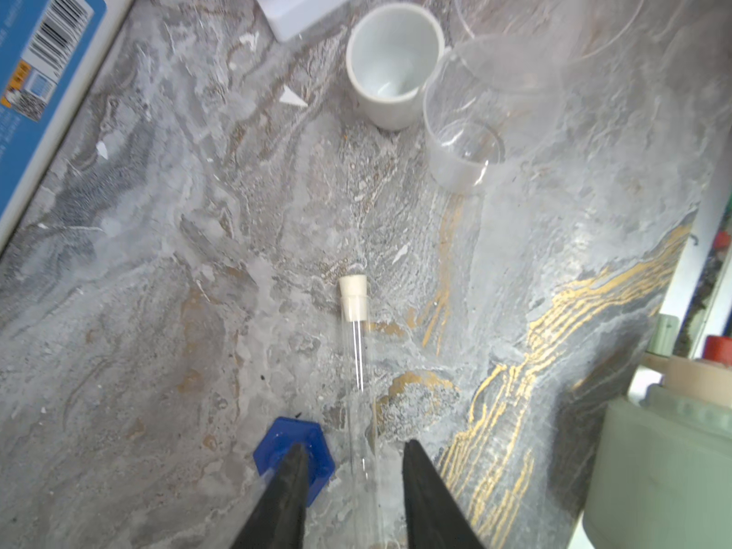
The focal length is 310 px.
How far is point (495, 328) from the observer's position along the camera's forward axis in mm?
160

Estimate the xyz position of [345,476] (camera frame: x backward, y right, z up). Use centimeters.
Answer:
(-15.9, -1.1, -9.9)

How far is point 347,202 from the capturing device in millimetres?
177

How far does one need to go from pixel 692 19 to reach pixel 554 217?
0.118m

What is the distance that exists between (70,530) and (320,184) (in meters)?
0.242

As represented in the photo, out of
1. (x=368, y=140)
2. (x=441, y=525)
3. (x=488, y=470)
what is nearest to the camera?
(x=441, y=525)

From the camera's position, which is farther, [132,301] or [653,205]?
[132,301]

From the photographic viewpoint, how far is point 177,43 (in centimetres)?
20.2

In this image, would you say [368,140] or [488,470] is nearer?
[488,470]

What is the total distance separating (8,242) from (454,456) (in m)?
0.305

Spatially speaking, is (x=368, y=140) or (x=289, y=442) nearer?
(x=289, y=442)

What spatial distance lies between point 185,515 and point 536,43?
1.026 ft

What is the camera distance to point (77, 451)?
6.92 inches

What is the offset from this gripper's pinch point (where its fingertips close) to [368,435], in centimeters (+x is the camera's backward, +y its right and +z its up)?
(-6.8, 0.6, -2.6)

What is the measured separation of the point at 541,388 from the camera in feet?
0.508

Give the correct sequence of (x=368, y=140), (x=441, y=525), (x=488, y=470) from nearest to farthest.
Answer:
(x=441, y=525) < (x=488, y=470) < (x=368, y=140)

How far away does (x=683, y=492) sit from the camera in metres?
0.105

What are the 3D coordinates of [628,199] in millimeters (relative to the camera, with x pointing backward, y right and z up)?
(-161, 132, 35)

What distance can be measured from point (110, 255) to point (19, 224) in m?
0.074

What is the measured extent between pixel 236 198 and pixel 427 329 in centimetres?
13.3

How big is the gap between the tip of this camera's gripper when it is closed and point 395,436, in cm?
7.4

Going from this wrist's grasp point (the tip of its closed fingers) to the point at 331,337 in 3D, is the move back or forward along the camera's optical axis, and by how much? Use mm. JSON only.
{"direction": "forward", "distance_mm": 76}

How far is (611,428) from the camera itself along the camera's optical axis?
130mm

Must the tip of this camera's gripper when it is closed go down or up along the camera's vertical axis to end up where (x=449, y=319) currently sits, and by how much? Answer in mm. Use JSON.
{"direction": "up", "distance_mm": 31}

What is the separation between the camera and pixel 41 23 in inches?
6.47

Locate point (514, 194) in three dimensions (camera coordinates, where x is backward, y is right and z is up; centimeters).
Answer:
(-16.8, 7.8, 3.9)

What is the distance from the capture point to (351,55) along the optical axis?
146 millimetres
